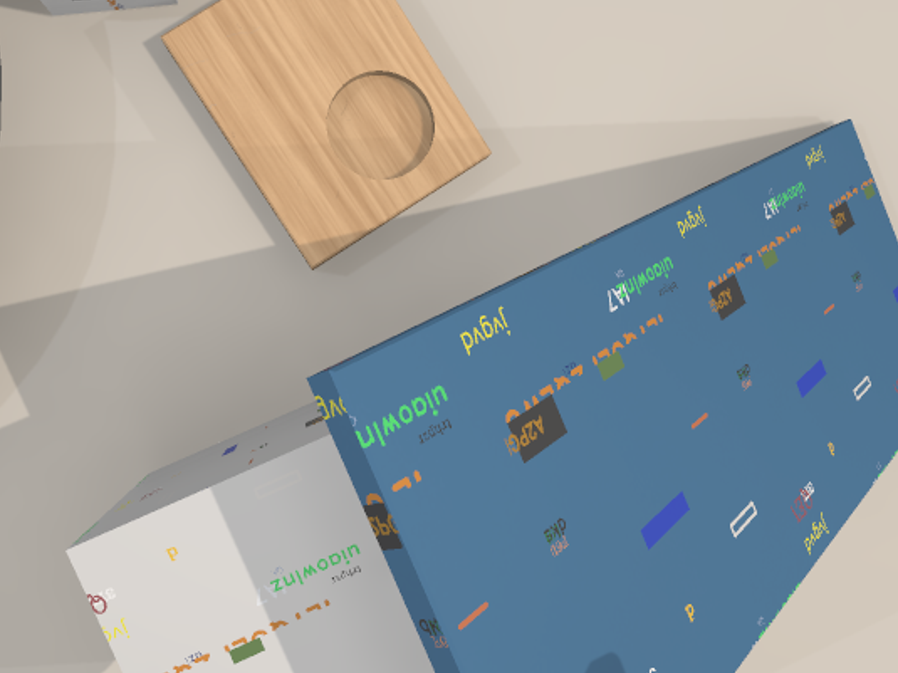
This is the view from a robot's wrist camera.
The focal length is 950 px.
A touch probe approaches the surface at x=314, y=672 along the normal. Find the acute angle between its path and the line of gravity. 0°
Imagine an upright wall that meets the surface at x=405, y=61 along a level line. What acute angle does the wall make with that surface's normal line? 0°
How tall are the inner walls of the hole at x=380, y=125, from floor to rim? 4 mm
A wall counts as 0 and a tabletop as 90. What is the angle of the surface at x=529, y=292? 51°
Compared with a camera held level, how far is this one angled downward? 82°
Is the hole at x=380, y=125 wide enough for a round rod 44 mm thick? no
